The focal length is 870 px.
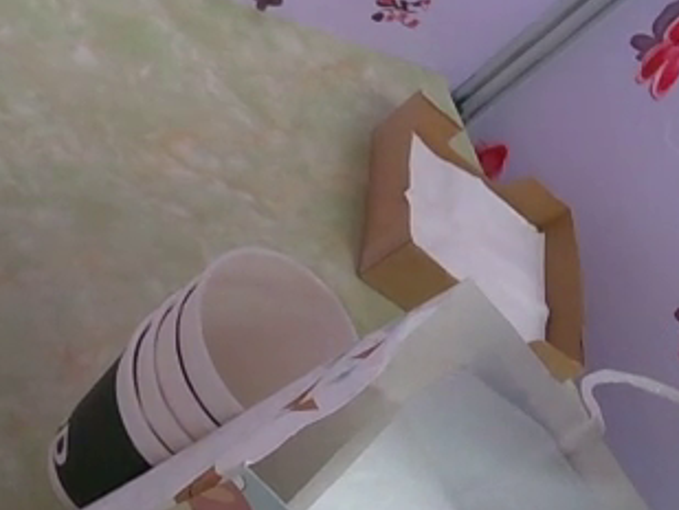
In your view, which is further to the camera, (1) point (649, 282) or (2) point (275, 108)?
(1) point (649, 282)

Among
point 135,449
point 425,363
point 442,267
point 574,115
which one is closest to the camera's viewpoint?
point 425,363

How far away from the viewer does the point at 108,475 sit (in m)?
0.38

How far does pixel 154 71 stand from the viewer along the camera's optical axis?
647mm

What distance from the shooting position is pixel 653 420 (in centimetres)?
84.2

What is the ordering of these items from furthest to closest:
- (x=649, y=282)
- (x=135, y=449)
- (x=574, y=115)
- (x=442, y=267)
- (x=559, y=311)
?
(x=574, y=115) → (x=649, y=282) → (x=559, y=311) → (x=442, y=267) → (x=135, y=449)

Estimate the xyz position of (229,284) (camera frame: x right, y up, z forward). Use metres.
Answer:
(-0.047, -0.013, 0.362)

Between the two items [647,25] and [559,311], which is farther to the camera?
[647,25]

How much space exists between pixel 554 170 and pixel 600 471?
0.72m

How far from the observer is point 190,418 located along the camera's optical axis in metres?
0.33

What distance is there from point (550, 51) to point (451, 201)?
259 mm

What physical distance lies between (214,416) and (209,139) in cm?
35.9

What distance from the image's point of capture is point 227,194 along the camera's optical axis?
62.9 cm

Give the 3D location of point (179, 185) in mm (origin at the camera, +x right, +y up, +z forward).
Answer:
(-113, 48, 599)

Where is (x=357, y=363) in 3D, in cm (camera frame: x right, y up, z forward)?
(0.4, -2.7, 21.4)

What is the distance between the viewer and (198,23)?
28.20 inches

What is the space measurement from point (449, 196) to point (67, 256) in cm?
39.4

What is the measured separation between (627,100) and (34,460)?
0.70m

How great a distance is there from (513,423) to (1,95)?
408 millimetres

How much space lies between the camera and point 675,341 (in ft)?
2.75

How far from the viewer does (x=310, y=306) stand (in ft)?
1.26

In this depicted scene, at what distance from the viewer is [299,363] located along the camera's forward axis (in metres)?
0.40

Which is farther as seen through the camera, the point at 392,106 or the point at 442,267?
the point at 392,106
